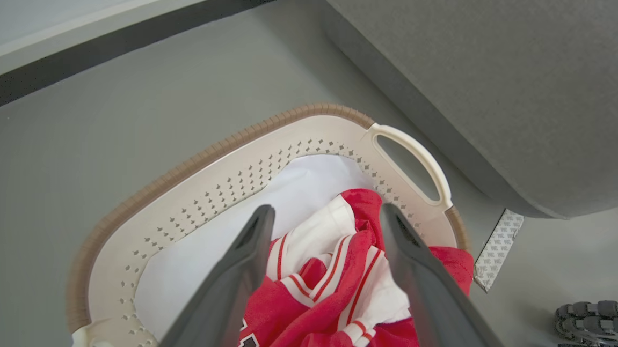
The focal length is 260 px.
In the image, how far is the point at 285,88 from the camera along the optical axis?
47.7 cm

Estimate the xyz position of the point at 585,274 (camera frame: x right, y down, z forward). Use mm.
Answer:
(538, 195, 445)

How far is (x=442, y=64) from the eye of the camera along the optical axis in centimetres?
33.3

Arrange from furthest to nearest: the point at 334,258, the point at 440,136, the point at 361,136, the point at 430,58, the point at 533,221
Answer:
the point at 533,221 > the point at 440,136 > the point at 430,58 > the point at 361,136 > the point at 334,258

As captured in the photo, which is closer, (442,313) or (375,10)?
(442,313)

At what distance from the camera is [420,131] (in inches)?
18.34

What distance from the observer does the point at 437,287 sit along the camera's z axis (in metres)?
0.06

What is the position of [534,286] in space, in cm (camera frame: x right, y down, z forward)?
(39.7, 19.9, 41.5)

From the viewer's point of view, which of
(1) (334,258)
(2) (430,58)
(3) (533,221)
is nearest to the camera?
(1) (334,258)

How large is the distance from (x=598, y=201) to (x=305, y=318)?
386mm

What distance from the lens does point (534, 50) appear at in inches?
10.14

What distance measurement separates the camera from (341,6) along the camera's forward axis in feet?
1.31

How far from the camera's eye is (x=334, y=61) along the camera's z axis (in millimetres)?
527

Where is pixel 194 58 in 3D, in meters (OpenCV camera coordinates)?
(-0.195, -0.196, 0.462)

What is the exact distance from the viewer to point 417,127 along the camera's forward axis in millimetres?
471

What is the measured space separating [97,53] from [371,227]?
464 mm

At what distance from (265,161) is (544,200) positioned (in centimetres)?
37.5

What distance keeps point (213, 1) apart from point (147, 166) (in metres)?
0.31

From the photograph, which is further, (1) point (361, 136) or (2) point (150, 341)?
(1) point (361, 136)

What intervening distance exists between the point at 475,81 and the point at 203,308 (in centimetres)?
37.1

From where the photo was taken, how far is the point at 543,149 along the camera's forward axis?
0.29 meters

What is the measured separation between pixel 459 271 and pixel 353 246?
0.10 m

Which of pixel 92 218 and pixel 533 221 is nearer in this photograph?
pixel 92 218
